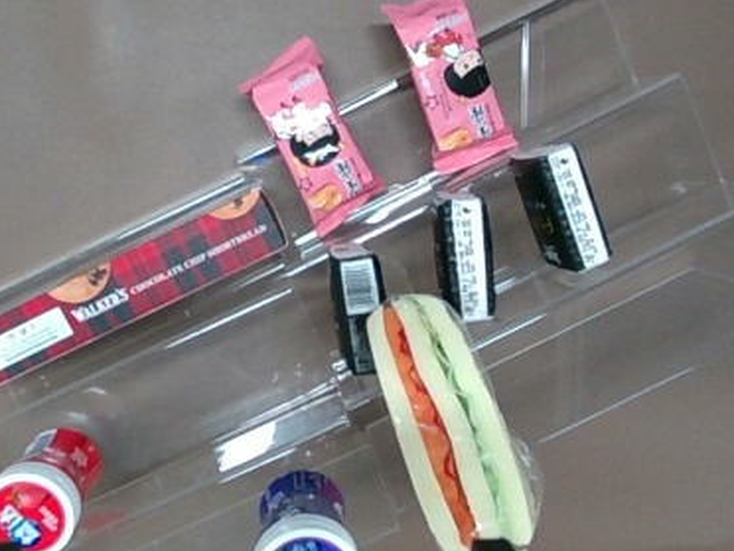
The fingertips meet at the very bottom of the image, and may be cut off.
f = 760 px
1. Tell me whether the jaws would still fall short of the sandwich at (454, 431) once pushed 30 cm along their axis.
No.
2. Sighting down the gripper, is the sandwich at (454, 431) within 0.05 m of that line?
No.
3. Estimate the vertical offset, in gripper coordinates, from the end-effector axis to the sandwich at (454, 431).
Down 4.9 cm.
